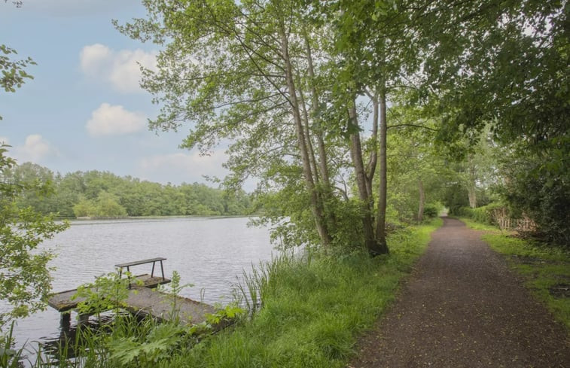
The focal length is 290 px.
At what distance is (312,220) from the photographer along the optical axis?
29.4 ft

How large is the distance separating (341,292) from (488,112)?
4499 mm

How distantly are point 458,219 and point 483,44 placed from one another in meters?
30.3

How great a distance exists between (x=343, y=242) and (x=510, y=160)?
783 centimetres

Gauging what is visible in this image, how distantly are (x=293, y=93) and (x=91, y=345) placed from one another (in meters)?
7.15

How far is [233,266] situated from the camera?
15586 millimetres

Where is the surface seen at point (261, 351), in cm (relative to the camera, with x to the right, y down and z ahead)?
(-26, 190, 331)

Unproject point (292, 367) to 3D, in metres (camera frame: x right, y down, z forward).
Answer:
(0.08, 1.91, 3.04)

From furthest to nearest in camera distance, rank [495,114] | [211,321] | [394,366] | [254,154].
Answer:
[254,154] > [495,114] > [211,321] > [394,366]

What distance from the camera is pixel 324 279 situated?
229 inches

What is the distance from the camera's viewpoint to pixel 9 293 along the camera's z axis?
607 centimetres

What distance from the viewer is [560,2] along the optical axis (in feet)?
14.5

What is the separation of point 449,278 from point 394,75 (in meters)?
4.60

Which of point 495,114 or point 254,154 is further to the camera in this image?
point 254,154

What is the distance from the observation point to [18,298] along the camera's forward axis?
20.5 ft

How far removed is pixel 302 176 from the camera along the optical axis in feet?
31.1

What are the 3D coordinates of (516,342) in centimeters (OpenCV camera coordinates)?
(275, 188, 348)

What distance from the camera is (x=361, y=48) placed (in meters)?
4.61

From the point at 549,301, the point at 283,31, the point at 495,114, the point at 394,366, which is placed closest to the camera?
the point at 394,366

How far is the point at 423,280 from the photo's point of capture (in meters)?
6.41

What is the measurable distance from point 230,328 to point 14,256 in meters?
5.06

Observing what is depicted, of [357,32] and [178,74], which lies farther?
[178,74]
